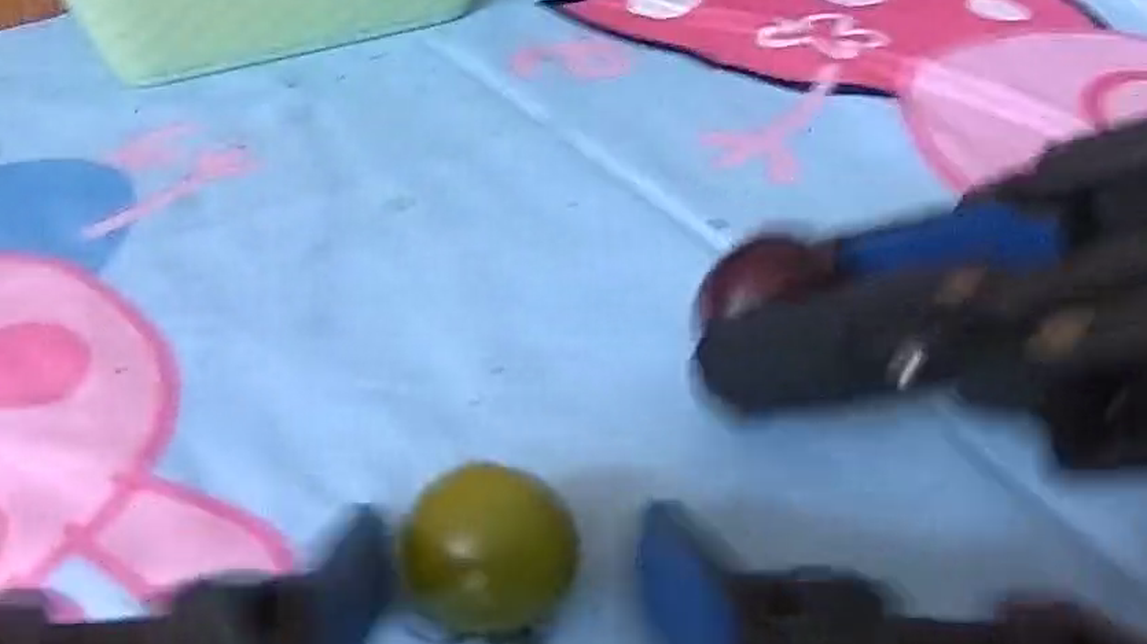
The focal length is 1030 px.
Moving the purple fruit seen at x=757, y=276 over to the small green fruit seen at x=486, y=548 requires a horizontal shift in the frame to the left.
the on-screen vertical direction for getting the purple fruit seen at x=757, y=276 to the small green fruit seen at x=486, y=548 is down
